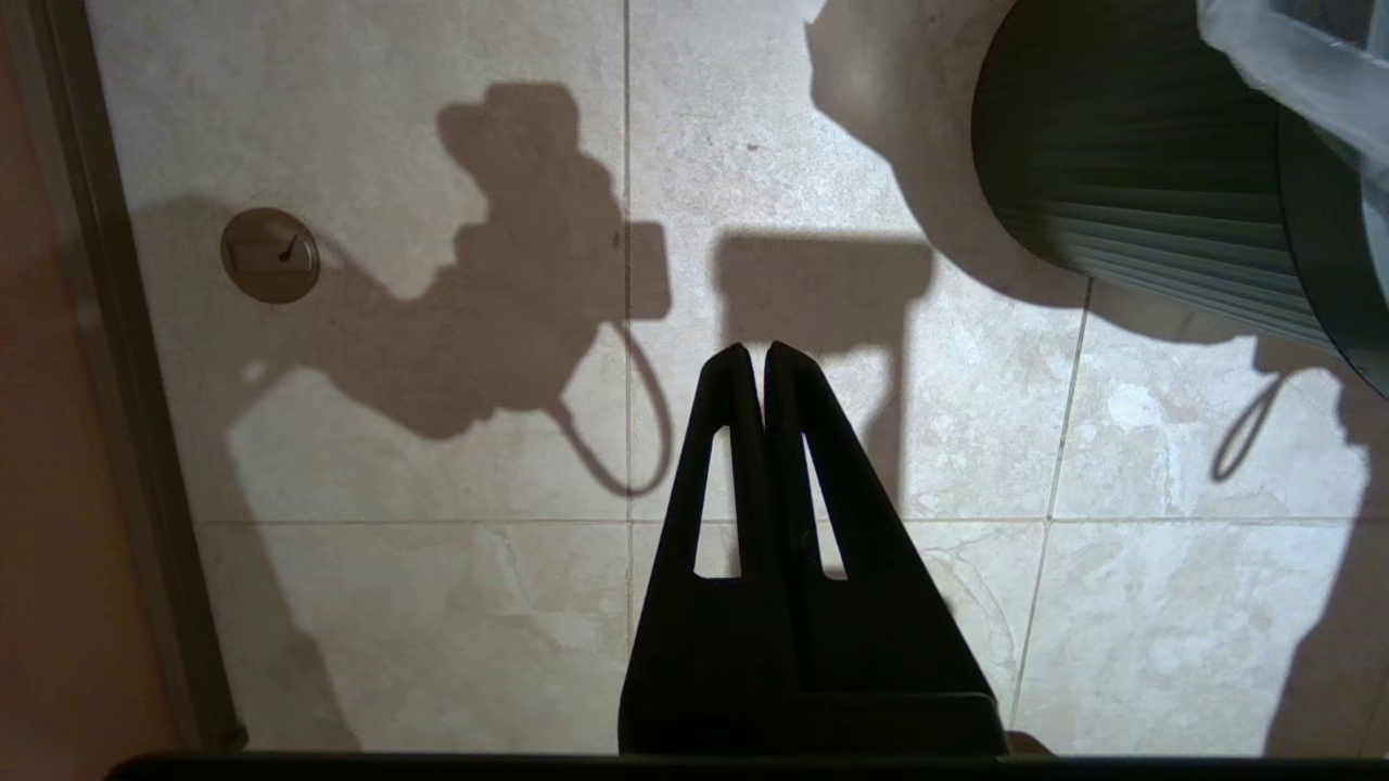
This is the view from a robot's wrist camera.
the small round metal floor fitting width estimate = 5.9 centimetres
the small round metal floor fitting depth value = 43.6 centimetres
